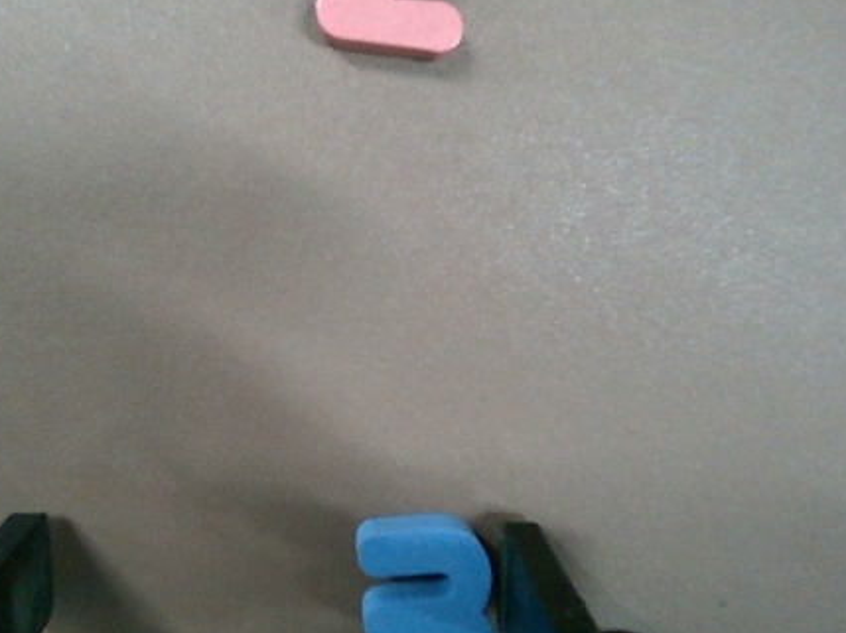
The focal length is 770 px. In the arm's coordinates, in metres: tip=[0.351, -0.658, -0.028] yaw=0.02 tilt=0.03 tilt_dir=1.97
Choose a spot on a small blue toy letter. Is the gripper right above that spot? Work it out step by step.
Small blue toy letter: pixel (424, 616)
Where the gripper would land: (275, 557)
Gap right in the image ≈ 0.028 m
Gap up in the image ≈ 0.000 m
Image right, in the arm's axes = (cos(yaw), sin(yaw)) = (cos(0.02), sin(0.02)) = (1.000, 0.020)
Image up, in the arm's axes = (-sin(yaw), cos(yaw)) = (-0.020, 1.000)
Move = gap right × image right + gap up × image up = 0.028 × (1.000, 0.020) + 0.000 × (-0.020, 1.000) = (0.028, 0.001) m
Goal = tip + move = (0.351, -0.658) + (0.028, 0.001) = (0.379, -0.657) m
Length of the move = √(0.028² + 0.001²) = 0.028 m
Lined up (within 0.02 m)? 0.028 ≥ 0.02, so no
